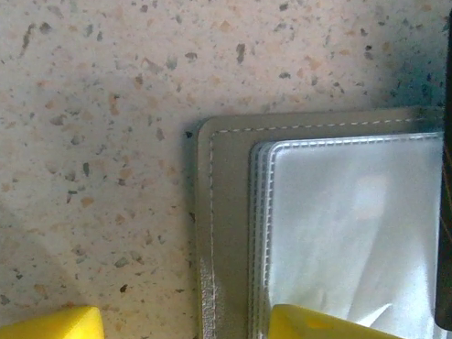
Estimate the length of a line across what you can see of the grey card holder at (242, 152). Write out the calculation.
Real size ~ 6.5 cm
Edge pixels: (198, 262), (436, 257)
Size in the image = sqrt((436 - 198)**2 + (262 - 257)**2) = 238 px
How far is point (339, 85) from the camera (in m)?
0.092
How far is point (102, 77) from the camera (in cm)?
8.0
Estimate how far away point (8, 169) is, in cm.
8.0
